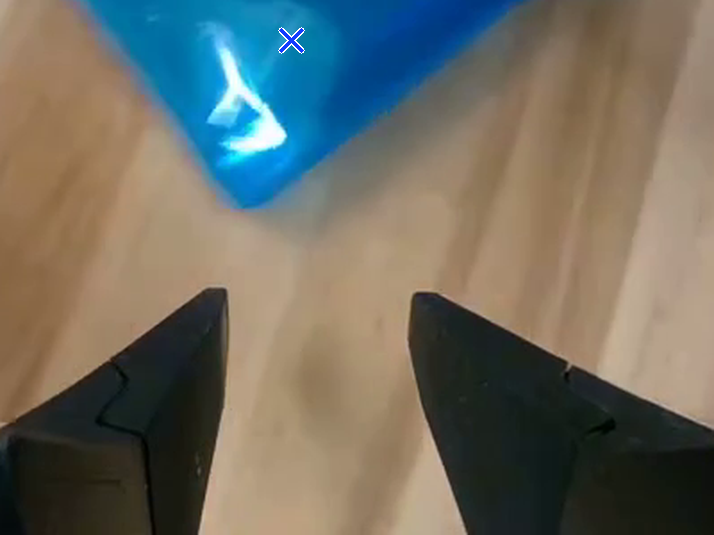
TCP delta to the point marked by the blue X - 0.3 inches left, 1.9 inches up and 1.5 inches forward
